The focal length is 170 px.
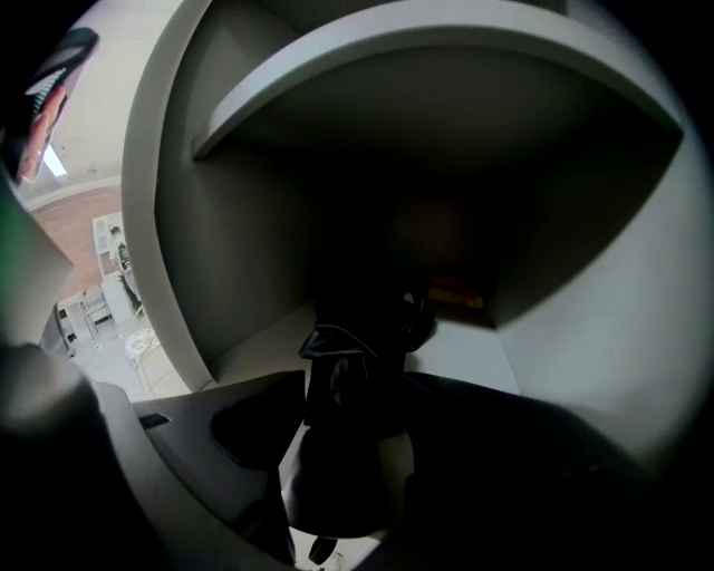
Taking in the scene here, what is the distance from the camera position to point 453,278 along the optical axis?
1.013 feet

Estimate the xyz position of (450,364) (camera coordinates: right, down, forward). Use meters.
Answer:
(0.104, 0.082, 0.160)

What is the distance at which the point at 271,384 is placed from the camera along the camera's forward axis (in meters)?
0.071

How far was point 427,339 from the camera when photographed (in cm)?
19.6

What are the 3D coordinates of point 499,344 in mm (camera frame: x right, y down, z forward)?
(189, 72, 174)

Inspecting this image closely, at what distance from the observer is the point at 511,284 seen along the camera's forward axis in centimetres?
17.6

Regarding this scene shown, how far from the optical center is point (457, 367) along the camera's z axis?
15.5cm

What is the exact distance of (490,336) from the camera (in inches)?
7.43

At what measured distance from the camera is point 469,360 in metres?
0.160

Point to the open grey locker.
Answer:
(169, 223)

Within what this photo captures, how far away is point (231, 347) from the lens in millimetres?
163
